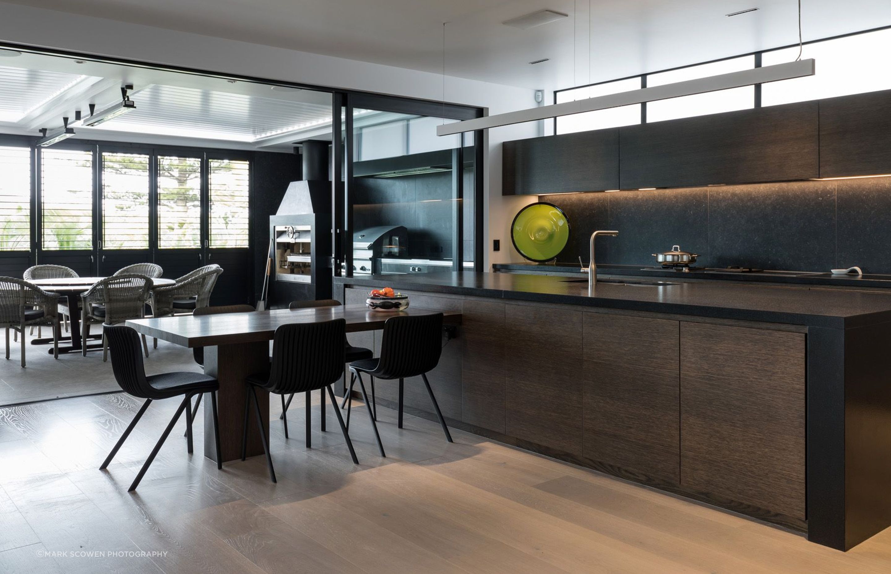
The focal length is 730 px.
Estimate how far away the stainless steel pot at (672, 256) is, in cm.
542.2
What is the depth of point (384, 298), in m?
4.207
